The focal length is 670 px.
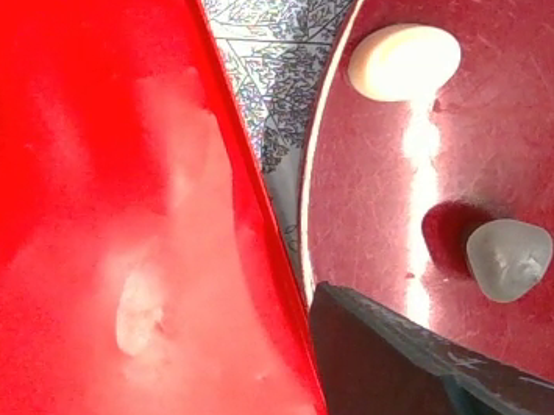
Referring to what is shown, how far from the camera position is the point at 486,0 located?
26.9 cm

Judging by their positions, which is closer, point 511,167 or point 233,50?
point 233,50

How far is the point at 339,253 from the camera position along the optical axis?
272 millimetres

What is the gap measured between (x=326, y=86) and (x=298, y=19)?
0.034m

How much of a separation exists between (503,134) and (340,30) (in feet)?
0.298

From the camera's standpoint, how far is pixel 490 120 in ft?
0.921

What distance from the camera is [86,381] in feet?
0.821

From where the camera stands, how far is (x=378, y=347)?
116 mm

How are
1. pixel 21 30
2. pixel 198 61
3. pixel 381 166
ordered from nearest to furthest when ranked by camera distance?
1. pixel 21 30
2. pixel 198 61
3. pixel 381 166

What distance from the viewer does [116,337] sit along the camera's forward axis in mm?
250

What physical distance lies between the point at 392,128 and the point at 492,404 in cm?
19.1

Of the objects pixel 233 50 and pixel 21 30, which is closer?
pixel 21 30

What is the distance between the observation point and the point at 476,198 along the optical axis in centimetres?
28.6

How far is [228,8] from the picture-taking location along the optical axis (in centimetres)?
23.9

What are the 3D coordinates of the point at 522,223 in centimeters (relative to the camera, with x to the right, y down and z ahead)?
(8.8, 0.6, 27.3)

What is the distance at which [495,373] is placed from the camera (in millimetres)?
101

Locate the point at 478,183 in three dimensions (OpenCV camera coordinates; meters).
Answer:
(0.076, -0.009, 0.285)

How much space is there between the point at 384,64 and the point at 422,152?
0.137 feet

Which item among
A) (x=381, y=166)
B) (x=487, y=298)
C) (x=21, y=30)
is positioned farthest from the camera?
(x=487, y=298)

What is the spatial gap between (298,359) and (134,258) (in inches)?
3.21

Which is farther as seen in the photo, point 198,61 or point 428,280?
point 428,280

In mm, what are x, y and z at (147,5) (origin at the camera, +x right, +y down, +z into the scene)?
(-45, -70, 228)

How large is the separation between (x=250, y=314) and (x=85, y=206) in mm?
79
